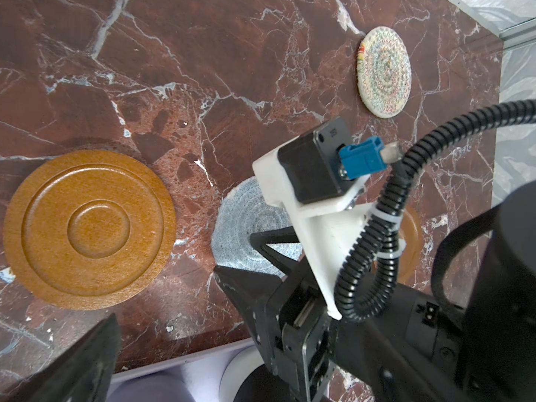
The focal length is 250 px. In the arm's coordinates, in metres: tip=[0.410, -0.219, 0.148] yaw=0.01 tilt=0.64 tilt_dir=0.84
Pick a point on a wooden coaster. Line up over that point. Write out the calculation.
Wooden coaster: at (90, 217)
Going straight down, the gripper lands at: (167, 255)
Offset right in the picture ≈ -0.055 m
Offset up in the picture ≈ 0.032 m
Picture right, in the arm's axes = (cos(yaw), sin(yaw)) = (cos(0.01), sin(0.01)) = (1.000, 0.010)
Picture up, in the arm's axes = (-sin(yaw), cos(yaw)) = (-0.010, 1.000)
Move = offset right × picture right + offset up × picture up = -0.055 × (1.000, 0.010) + 0.032 × (-0.010, 1.000) = (-0.055, 0.031) m
Goal = tip + move = (0.410, -0.219) + (-0.055, 0.031) = (0.355, -0.188) m
Length of the move = √((-0.055)² + 0.031²) = 0.063 m
Lined up already (within 0.02 m)? 0.063 ≥ 0.02, so no
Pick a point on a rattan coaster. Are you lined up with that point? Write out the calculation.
Rattan coaster: at (383, 59)
Going straight down, the gripper lands at: (167, 255)
Offset right in the picture ≈ 0.272 m
Offset up in the picture ≈ 0.206 m
Picture right, in the arm's axes = (cos(yaw), sin(yaw)) = (cos(0.01), sin(0.01)) = (1.000, 0.010)
Picture up, in the arm's axes = (-sin(yaw), cos(yaw)) = (-0.010, 1.000)
Move = offset right × picture right + offset up × picture up = 0.272 × (1.000, 0.010) + 0.206 × (-0.010, 1.000) = (0.270, 0.209) m
Goal = tip + move = (0.410, -0.219) + (0.270, 0.209) = (0.680, -0.010) m
Length of the move = √(0.270² + 0.209²) = 0.341 m
Lined up (within 0.02 m)? 0.341 ≥ 0.02, so no
